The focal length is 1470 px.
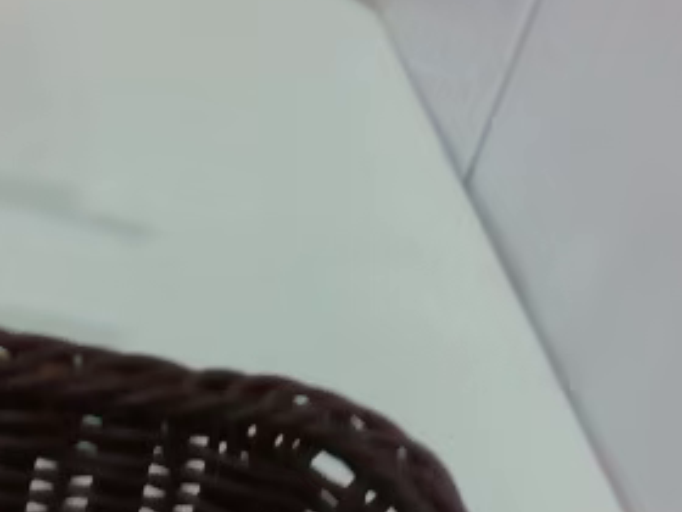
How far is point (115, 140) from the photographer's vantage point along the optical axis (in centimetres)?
61.9

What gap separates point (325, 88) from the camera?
0.715 meters

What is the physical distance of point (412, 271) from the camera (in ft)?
1.949

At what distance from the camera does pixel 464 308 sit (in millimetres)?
581

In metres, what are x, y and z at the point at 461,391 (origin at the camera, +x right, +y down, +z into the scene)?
(0.044, 0.049, 0.532)

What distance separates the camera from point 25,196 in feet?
1.848

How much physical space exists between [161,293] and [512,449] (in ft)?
0.450

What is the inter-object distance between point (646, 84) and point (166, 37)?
0.282 meters

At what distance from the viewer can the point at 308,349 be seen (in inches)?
20.78

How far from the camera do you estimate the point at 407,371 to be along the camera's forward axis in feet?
1.749

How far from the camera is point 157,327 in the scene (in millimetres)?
514

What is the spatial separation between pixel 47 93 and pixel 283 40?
154 mm

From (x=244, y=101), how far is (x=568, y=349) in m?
0.221

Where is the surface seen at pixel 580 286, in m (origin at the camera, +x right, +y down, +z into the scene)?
(0.086, 0.011, 0.532)

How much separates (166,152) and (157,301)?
0.368 ft

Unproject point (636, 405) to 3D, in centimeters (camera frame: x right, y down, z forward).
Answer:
(9.6, 4.9, 48.5)

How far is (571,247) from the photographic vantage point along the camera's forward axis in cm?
54.2

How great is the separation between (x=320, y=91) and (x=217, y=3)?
92 millimetres
